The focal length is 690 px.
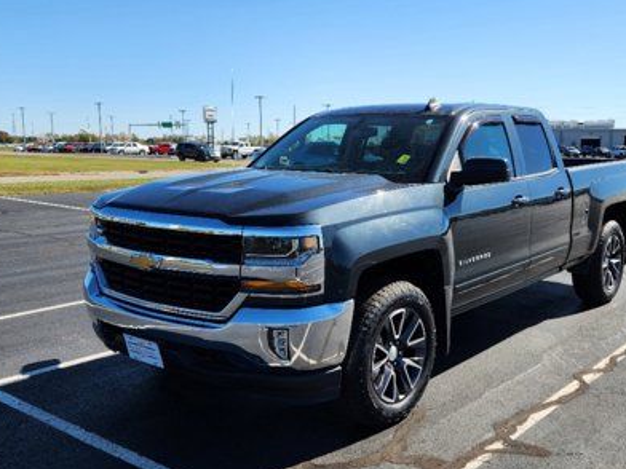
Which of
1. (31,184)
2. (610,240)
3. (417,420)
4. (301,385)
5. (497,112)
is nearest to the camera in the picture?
(301,385)

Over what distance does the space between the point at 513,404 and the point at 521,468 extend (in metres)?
0.90

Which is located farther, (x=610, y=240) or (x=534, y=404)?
(x=610, y=240)

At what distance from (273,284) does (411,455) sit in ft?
4.13

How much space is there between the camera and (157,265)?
12.8 feet

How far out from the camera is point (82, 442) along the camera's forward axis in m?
4.12

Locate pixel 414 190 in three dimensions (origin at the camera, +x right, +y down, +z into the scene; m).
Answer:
(0.64, -0.27, 4.26)

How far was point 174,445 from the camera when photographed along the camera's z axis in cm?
403

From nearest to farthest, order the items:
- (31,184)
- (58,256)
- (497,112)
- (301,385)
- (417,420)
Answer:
(301,385)
(417,420)
(497,112)
(58,256)
(31,184)

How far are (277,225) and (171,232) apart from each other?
661 millimetres

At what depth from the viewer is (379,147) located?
16.4 ft

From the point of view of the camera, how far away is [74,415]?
451 centimetres

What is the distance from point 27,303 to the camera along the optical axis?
761 cm

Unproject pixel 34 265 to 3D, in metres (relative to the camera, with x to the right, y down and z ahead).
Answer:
(-3.83, 0.44, 9.98)

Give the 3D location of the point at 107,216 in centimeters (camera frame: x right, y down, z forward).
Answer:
(-121, -11, 424)

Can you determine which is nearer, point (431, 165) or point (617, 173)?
point (431, 165)

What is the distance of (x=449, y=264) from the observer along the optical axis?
14.6ft

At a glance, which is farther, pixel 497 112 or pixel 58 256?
pixel 58 256

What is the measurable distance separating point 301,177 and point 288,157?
3.01 feet

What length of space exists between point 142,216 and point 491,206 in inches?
95.6

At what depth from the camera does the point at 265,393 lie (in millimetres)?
3561

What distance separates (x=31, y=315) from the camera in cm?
713

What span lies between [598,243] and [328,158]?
10.7 feet
